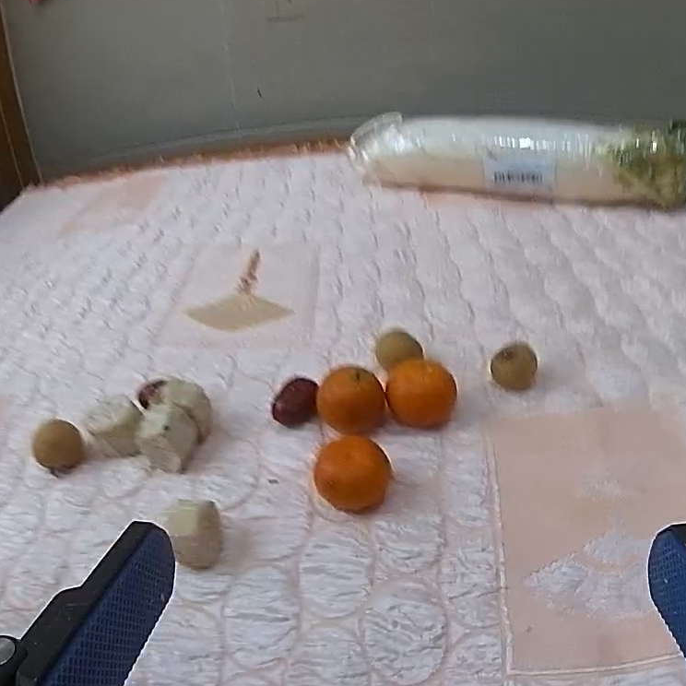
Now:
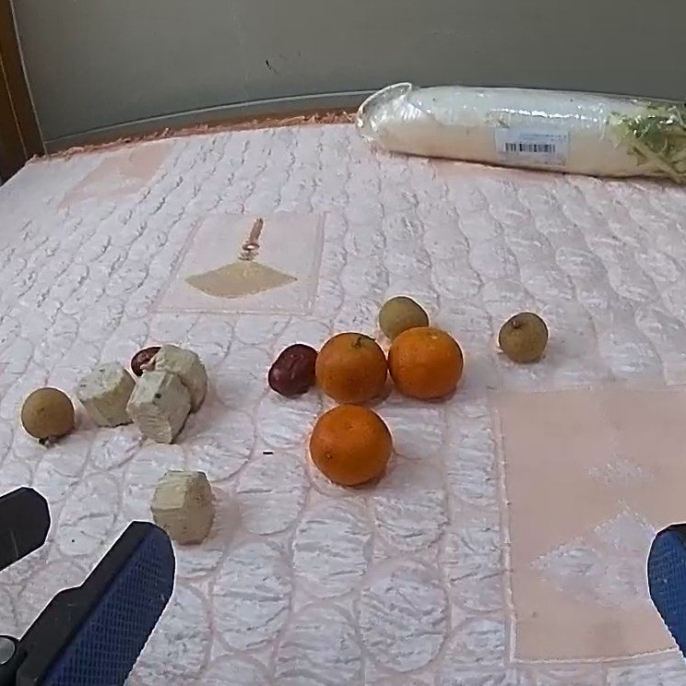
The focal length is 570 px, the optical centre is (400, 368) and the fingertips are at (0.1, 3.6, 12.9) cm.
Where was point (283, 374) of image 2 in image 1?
[286, 407]
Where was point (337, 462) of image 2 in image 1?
[339, 489]
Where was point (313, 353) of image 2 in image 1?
[313, 386]
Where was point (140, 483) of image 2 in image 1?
[150, 511]
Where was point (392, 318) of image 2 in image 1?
[388, 351]
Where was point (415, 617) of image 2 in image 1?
[416, 633]
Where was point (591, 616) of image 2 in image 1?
[583, 629]
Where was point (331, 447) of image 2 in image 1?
[333, 476]
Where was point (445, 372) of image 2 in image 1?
[440, 401]
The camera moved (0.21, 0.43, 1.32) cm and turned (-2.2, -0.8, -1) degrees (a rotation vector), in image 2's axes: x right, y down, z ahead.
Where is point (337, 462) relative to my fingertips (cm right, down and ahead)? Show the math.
Match in image 1: (339, 489)
Lens distortion: too large to triangulate
Depth by eye ≈ 22.0 cm
Right of the camera = (x - centre x) * depth / focal length = (337 - 400) * 22.0 / 570 = -2.4 cm
Down from the camera = (y - centre y) * depth / focal length = (462 - 368) * 22.0 / 570 = 3.6 cm
From the fingertips = (right, down, depth) - fingertips = (-2.4, 3.6, 22.0) - (0.1, 3.6, 12.9) = (-2.5, 0.0, 9.1) cm
Between the fingers? no
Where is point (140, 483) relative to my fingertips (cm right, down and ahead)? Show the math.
Match in image 1: (150, 511)
Lens distortion: significant, but it mostly cancels in the depth
Without the rotation = (150, 511) rotated by (2.2, 0.8, 1) degrees = (159, 483)
Shift in x = 159 - 140 = 19 px
Pixels from centre = 159 - 400 = -241 px
Depth = (focal length * move right - pixels from centre * move ahead) / shift = (570 * 0.21 - (-241) * 1.32) / 19 = (119.7 - (-318.12)) / 19 = 437.82 / 19 = 23.0 cm
Right of the camera ≈ -11.5 cm
Down from the camera ≈ 5.1 cm
From the fingertips = (right, down, depth) - fingertips = (-11.5, 5.1, 23.0) - (0.1, 3.6, 12.9) = (-11.6, 1.5, 10.1) cm
Between the fingers? no
